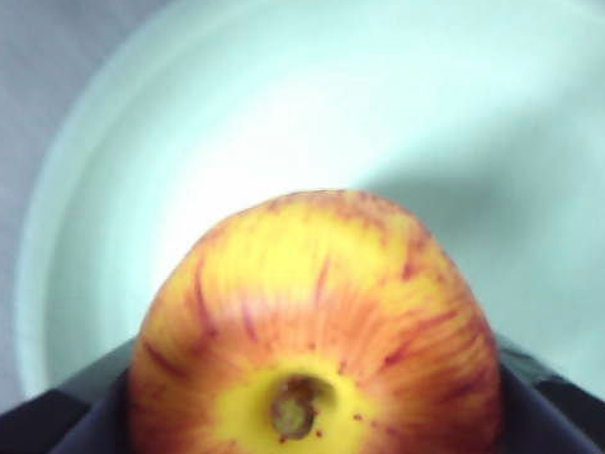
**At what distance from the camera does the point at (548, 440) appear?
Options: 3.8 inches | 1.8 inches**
3.8 inches

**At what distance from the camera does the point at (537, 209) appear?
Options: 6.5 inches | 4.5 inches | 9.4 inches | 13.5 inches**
6.5 inches

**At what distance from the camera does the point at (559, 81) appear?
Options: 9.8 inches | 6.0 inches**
6.0 inches

